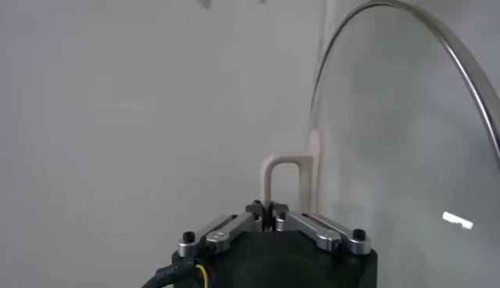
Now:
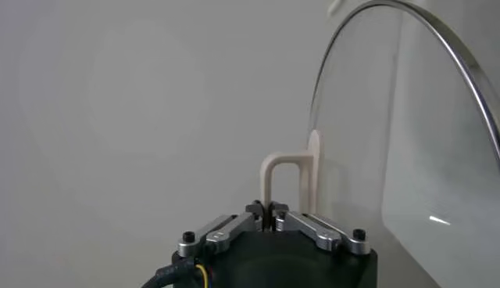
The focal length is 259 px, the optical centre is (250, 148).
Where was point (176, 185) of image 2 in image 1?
[117, 168]
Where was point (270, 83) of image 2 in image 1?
[203, 69]
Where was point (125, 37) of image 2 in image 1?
[56, 21]
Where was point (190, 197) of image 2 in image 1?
[131, 179]
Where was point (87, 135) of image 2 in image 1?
[26, 120]
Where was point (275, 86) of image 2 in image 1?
[207, 72]
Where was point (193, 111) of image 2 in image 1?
[129, 96]
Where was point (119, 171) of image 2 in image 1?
[61, 155]
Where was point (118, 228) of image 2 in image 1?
[63, 209]
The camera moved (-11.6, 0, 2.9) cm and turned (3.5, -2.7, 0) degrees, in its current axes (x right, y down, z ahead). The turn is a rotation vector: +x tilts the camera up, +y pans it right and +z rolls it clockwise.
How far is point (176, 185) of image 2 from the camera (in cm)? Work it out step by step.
Match in image 1: (117, 168)
Lens distortion: small
Corrected for the turn = (117, 168) rotated by (-3.5, 2.7, 0) degrees = (131, 183)
Parallax in x = 131 - 176 = -45 px
Pixels from centre = 131 - 250 = -119 px
Depth = (focal length * move right - pixels from centre * move ahead) / parallax = (259 * (-11.6) - (-119) * 2.9) / (-45) = (-3004.4 - (-345.1)) / (-45) = -2659.3 / (-45) = 59.1 cm
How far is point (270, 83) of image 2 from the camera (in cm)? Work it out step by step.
Match in image 1: (203, 69)
Lens distortion: small
Corrected for the turn = (203, 69) rotated by (-3.5, 2.7, 0) degrees = (216, 87)
Parallax in x = 216 - 270 = -54 px
Pixels from centre = 216 - 250 = -34 px
Depth = (focal length * move right - pixels from centre * move ahead) / parallax = (259 * (-11.6) - (-34) * 2.9) / (-54) = (-3004.4 - (-98.6)) / (-54) = -2905.8 / (-54) = 53.8 cm
